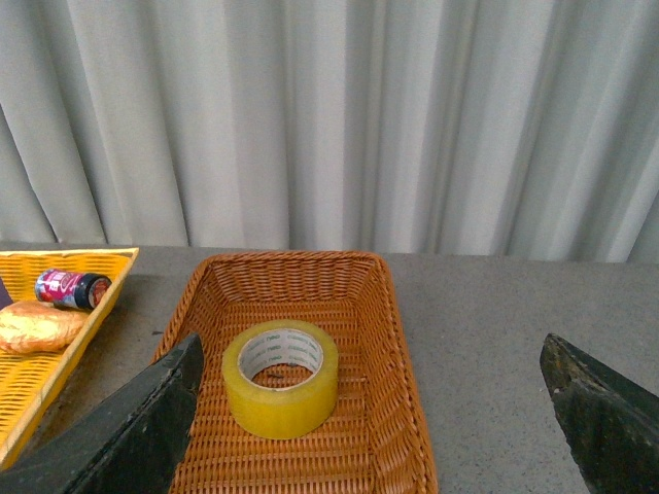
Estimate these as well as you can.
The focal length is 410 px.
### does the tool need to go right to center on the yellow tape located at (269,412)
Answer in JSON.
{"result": false}

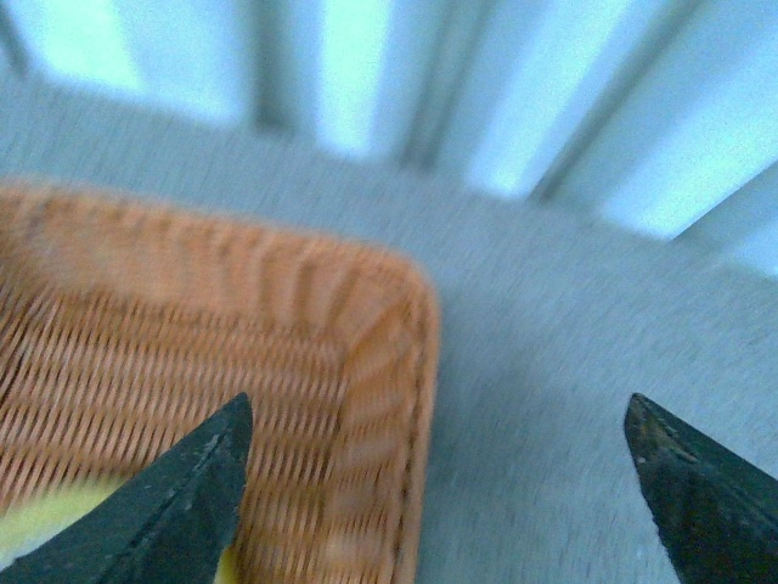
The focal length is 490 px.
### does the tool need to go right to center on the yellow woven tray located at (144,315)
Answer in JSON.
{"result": false}

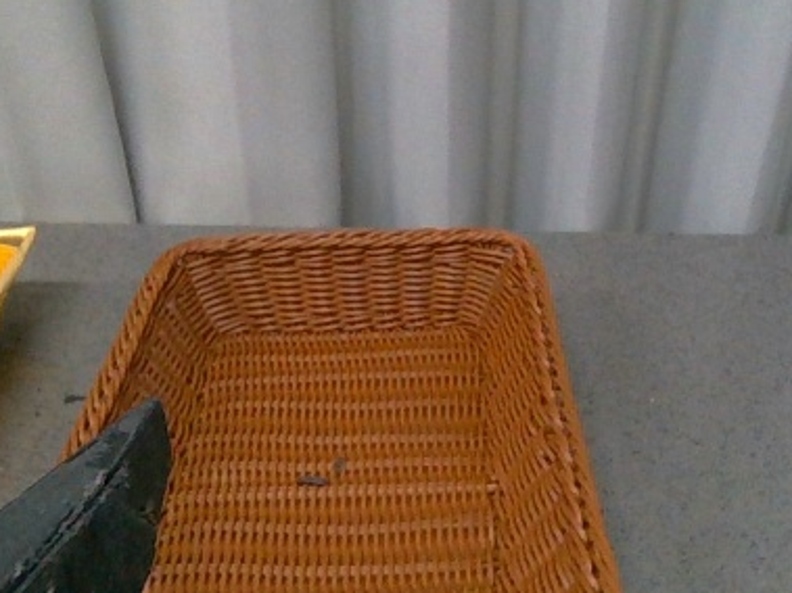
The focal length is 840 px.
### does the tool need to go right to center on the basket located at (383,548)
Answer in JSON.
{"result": false}

